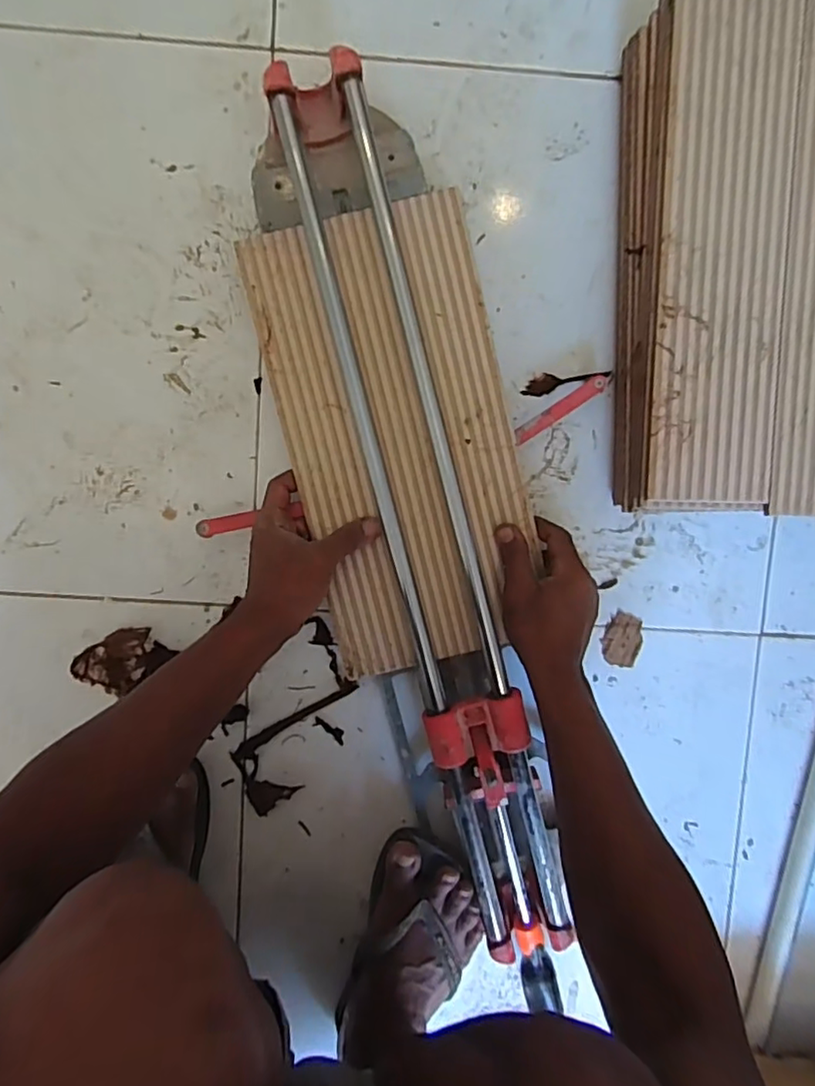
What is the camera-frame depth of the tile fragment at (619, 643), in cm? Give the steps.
Edges: (621, 611), (621, 668)
Actual span across the view ≈ 5.5 cm
Span in the image = 668 - 611 = 57 px
Focal length ≈ 590 px
Depth = focal length * actual span / span in the image = 590 * 5.5 / 57 = 56.9 cm
